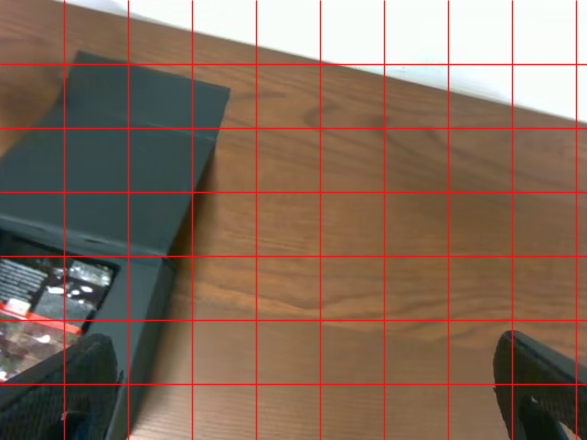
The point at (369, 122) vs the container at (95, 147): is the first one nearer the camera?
No.

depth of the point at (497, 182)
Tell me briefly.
54.3 centimeters or so.

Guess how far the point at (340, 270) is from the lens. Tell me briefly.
48.3 centimeters.

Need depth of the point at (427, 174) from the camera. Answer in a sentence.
It's 53.4 centimeters away.

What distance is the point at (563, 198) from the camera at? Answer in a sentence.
The point at (563, 198) sits about 55.0 centimeters away.

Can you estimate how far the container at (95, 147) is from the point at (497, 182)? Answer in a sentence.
It comes to 51.8 centimeters.

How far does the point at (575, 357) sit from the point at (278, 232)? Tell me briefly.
Estimated: 40.5 centimeters.

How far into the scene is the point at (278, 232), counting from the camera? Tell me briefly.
48.7 centimeters.

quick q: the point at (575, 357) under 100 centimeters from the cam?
Yes.

